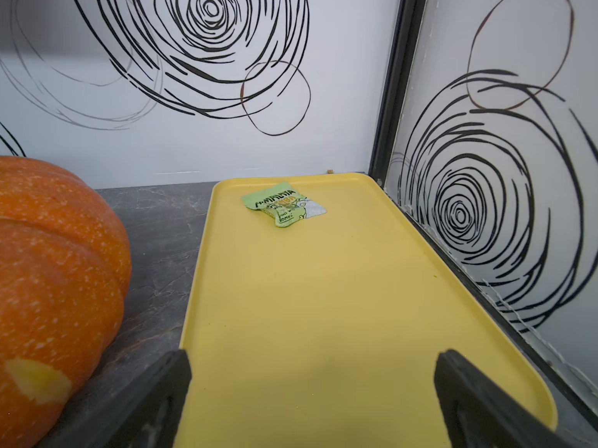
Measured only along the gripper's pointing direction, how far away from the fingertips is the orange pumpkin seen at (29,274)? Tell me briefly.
About 0.035 m.
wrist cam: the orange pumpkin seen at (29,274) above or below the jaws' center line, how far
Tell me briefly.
Approximately 0.009 m up.
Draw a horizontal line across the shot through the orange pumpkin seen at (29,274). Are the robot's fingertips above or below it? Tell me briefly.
The robot's fingertips appear below the orange pumpkin seen at (29,274) in the shot.
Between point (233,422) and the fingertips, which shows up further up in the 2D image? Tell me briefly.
The fingertips are further up in the 2D image.
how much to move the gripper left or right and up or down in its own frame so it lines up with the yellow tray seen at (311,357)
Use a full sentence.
Move the gripper 0.002 m to the left and 0.101 m down.
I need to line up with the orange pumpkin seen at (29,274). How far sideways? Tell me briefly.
0.136 m to the left, approximately.
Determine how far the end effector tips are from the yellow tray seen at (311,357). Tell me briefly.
Distance is 0.127 m.
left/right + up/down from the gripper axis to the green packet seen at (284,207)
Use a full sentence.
The gripper should go 0.043 m to the left and 0.069 m down.
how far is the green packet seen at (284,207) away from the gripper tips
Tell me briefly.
0.288 m, roughly.
